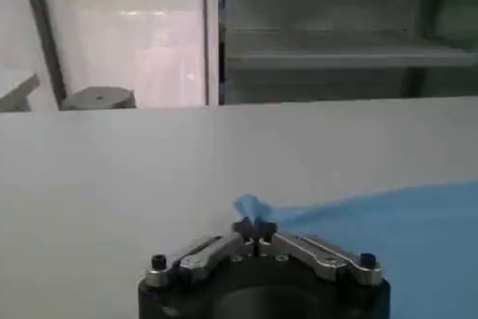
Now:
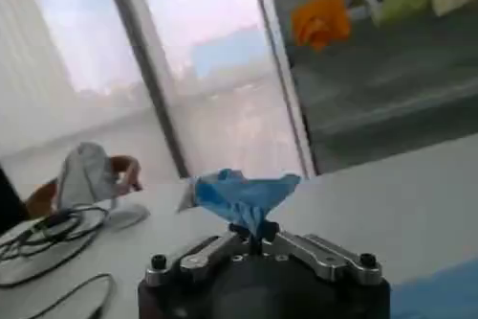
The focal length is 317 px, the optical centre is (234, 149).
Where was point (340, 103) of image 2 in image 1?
[265, 38]
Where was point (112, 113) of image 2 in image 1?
out of view
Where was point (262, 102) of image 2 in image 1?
[175, 12]
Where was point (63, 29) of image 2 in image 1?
out of view
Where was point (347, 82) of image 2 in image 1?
[277, 17]
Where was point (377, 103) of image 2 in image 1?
[304, 48]
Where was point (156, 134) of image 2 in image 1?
[23, 11]
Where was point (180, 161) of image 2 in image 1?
[54, 58]
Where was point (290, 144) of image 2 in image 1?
[197, 72]
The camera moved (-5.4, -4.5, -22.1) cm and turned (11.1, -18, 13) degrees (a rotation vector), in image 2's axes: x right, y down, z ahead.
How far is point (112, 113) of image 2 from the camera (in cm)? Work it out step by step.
Match in image 1: out of view, so can't triangulate
Depth ≈ 184.2 cm
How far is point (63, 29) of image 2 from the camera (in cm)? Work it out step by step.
Match in image 1: out of view, so can't triangulate
Depth ≈ 170.6 cm
